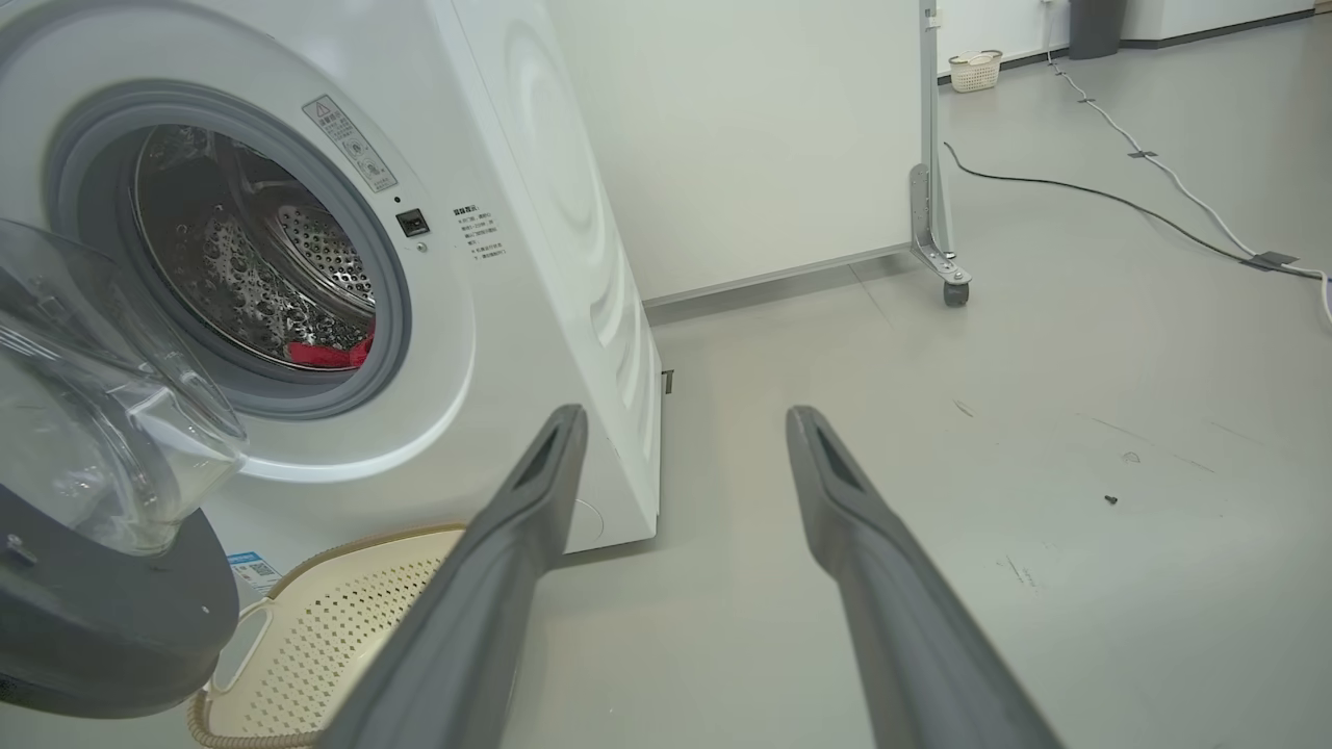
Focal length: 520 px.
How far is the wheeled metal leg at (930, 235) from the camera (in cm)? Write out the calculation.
Real size ~ 24.5 cm
Edges: (910, 185), (958, 306)
Size in the image = sqrt((958 - 910)**2 + (306 - 185)**2) = 130 px
Depth = focal length * real size / size in the image = 520 * 24.5 / 130 = 98.0 cm
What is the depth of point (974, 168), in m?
1.435
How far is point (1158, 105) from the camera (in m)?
1.478
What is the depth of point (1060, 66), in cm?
210.2
